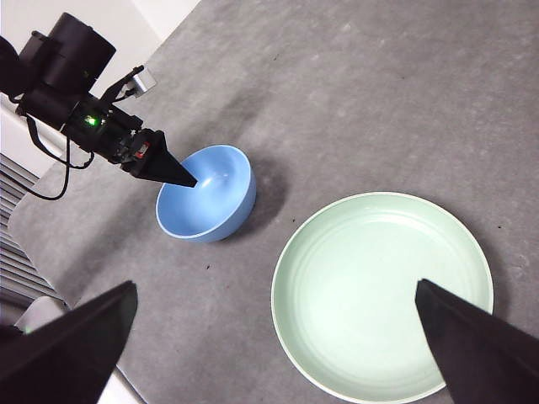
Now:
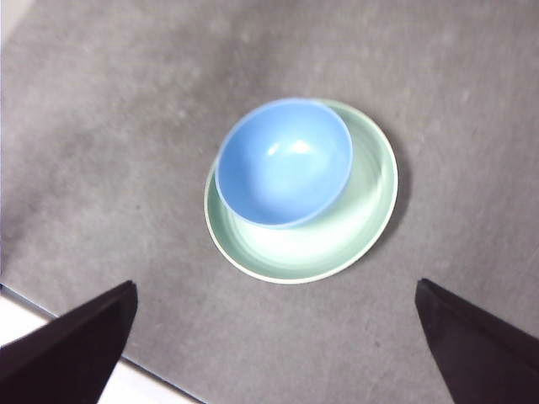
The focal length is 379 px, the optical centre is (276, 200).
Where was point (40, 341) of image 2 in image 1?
on the gripper
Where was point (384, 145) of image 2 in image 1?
[480, 263]
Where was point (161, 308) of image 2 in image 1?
[208, 382]
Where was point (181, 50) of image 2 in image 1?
[277, 117]
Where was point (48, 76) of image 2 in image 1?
[156, 123]
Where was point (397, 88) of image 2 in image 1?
[502, 197]
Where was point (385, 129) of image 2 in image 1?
[483, 241]
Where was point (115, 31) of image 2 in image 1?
[221, 91]
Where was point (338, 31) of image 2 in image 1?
[441, 123]
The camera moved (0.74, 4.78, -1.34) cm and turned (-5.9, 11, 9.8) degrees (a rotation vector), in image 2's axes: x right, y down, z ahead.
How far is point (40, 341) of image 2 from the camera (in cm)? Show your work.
Same point in image 1: it moves with the camera, so can't triangulate
Depth: about 8.4 cm
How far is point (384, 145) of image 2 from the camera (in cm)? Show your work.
Same point in image 1: (480, 263)
Lens distortion: small
With the camera's turn undone = (480, 263) rotated by (5.9, -11, -9.8) degrees = (397, 194)
Shift in y = 194 - 145 = 49 px
Pixels from centre = 194 - 200 = -6 px
Depth = (focal length * move down - pixels from centre * move ahead) / shift = (379 * 4.78 - (-6) * (-1.34)) / 49 = (1811.62 - 8.04) / 49 = 1803.58 / 49 = 36.8 cm
